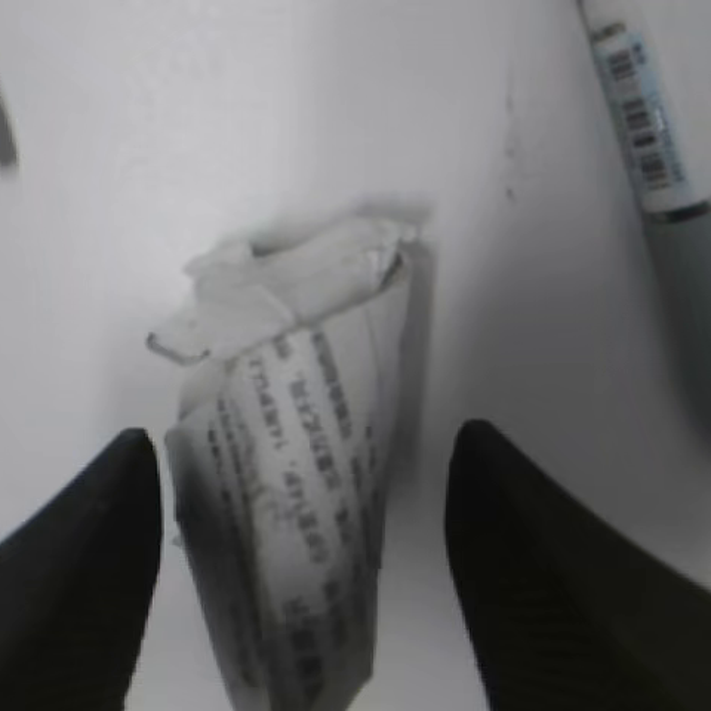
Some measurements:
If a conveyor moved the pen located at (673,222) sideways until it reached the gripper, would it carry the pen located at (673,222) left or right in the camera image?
Left
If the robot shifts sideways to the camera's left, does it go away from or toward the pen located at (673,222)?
Away from
